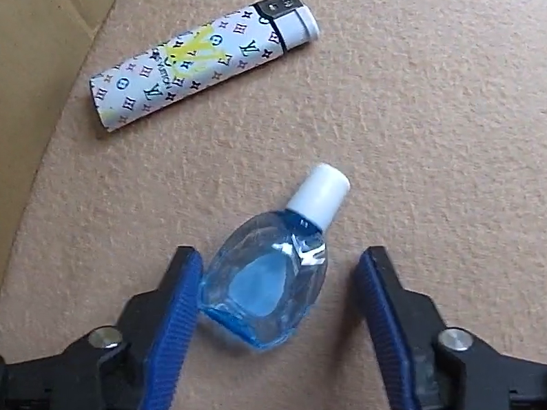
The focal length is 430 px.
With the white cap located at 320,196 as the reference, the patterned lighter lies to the left in the picture.
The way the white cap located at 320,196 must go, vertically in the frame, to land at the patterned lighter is up.
